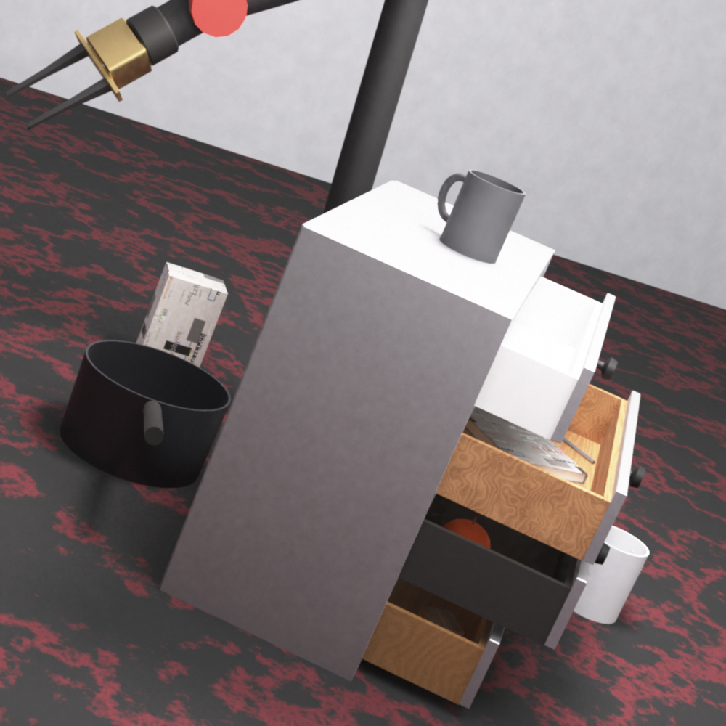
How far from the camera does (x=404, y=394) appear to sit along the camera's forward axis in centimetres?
157.4

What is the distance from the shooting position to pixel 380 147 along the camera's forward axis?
2122mm

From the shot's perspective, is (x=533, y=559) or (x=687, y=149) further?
(x=687, y=149)

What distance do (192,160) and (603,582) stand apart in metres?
2.165

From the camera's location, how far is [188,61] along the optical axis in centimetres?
409.5

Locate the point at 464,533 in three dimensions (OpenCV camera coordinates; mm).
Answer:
(114, 191, 1694)

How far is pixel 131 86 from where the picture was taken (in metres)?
4.071

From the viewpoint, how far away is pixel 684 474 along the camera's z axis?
9.698 ft

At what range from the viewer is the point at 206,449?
1970mm

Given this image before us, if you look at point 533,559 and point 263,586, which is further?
point 533,559

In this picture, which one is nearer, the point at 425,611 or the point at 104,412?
the point at 425,611

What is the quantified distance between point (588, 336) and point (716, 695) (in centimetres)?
56.9

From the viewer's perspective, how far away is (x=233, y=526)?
1.646 m

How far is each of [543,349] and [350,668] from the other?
1.687 ft

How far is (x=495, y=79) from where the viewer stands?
14.495 feet

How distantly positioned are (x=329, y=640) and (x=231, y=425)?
0.261 meters

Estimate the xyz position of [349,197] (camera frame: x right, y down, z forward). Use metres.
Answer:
(-0.019, -0.235, 2.135)
